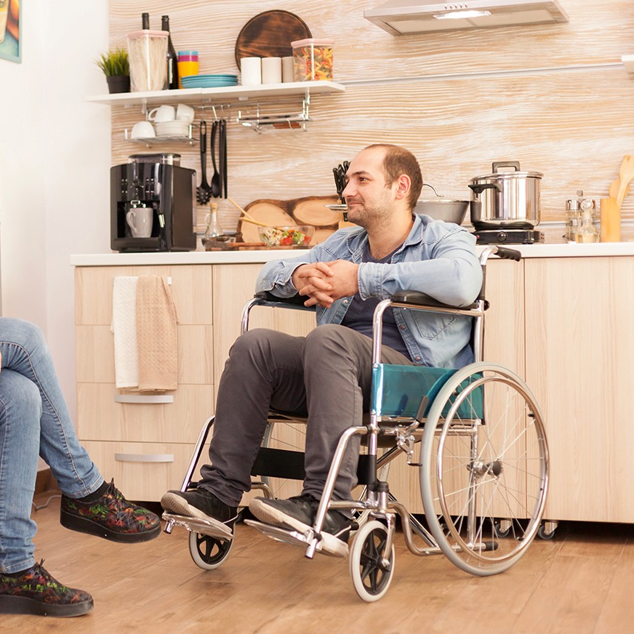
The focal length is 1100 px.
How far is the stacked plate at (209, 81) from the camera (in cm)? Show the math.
Opposite edges: (180, 82), (238, 80)
Physical size ≈ 20.8 cm
Apparent size = √((238 - 180)² + (82 - 80)²) = 58 px
Distance = focal length × physical size / apparent size = 1100 × 20.8 / 58 = 394.5 cm
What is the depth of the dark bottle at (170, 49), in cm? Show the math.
Opposite edges: (166, 15), (173, 89)
Physical size ≈ 27.1 cm
Apparent size = √((173 - 166)² + (89 - 15)²) = 74 px
Distance = focal length × physical size / apparent size = 1100 × 27.1 / 74 = 402.8 cm
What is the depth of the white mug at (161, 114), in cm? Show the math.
Opposite edges: (147, 115), (176, 112)
Physical size ≈ 10.5 cm
Apparent size = √((176 - 147)² + (115 - 112)²) = 29 px
Distance = focal length × physical size / apparent size = 1100 × 10.5 / 29 = 398.3 cm
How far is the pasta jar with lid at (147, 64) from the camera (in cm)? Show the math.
Opposite edges: (147, 29), (147, 91)
Physical size ≈ 22.1 cm
Apparent size = 91 - 29 = 62 px
Distance = focal length × physical size / apparent size = 1100 × 22.1 / 62 = 392.1 cm
